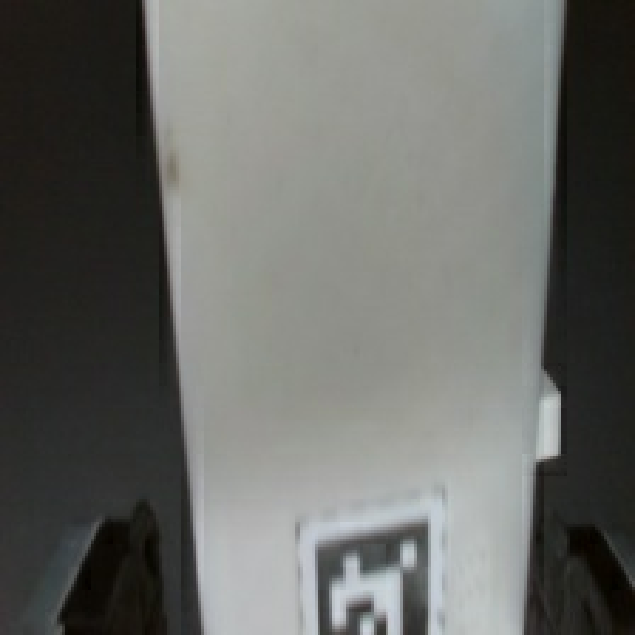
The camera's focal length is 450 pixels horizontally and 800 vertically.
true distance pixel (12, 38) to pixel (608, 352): 33.2 cm.
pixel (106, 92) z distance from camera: 22.1 cm.
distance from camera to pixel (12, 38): 21.4 cm.
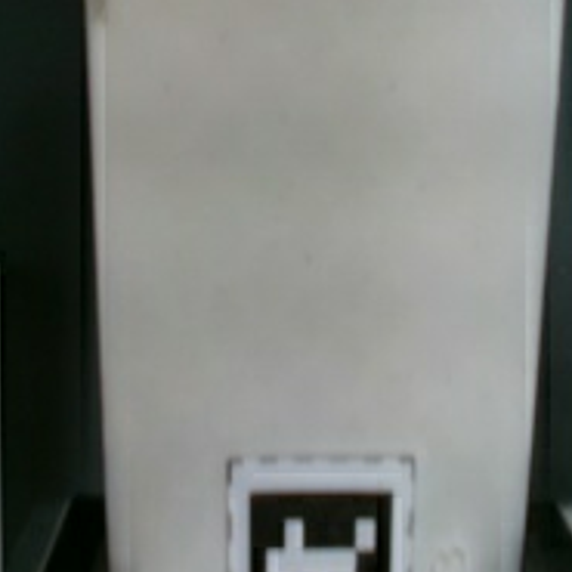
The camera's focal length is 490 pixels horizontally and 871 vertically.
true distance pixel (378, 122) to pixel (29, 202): 16.7 cm.
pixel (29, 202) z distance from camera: 18.8 cm.
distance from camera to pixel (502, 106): 6.4 cm.
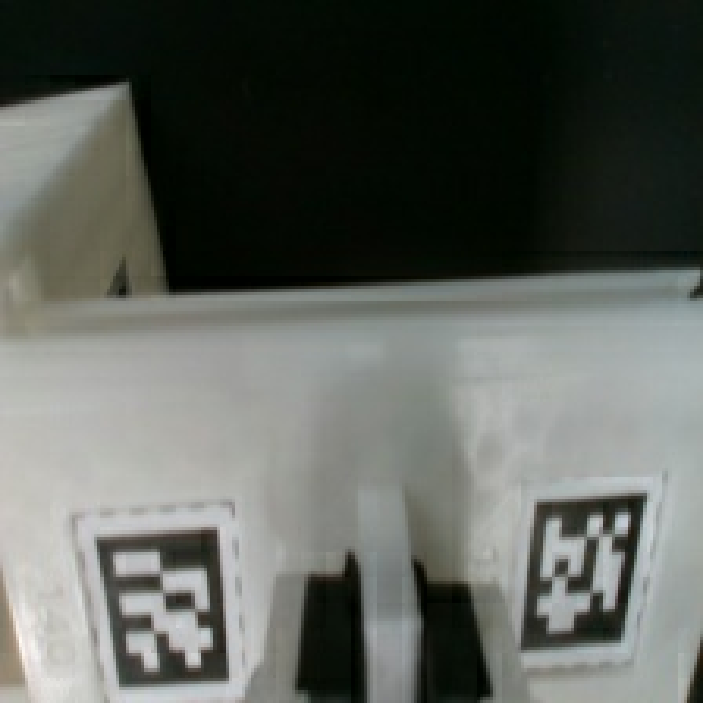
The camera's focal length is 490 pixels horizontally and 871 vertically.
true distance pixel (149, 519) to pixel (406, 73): 8.1 cm.
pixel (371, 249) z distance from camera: 13.0 cm.
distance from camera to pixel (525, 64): 11.7 cm.
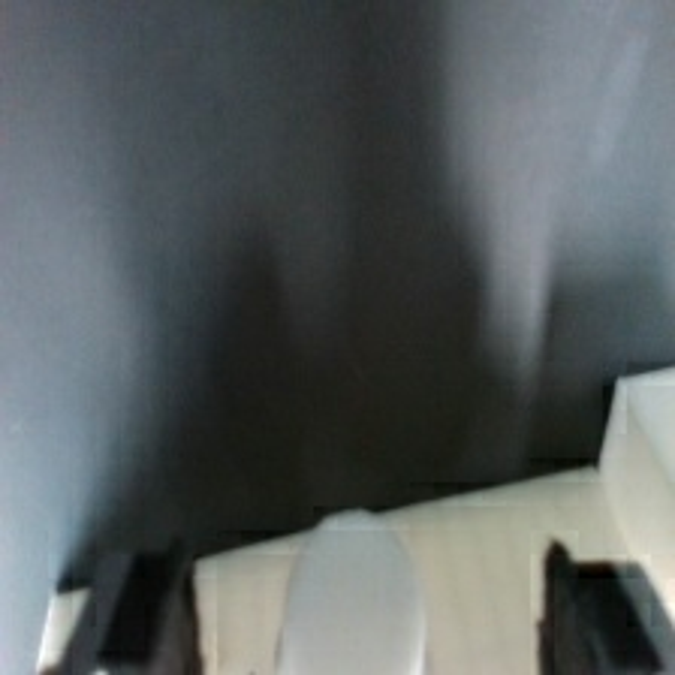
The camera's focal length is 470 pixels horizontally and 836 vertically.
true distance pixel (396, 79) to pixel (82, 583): 8.5 cm.
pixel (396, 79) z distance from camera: 7.2 cm.
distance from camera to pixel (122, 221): 7.4 cm.
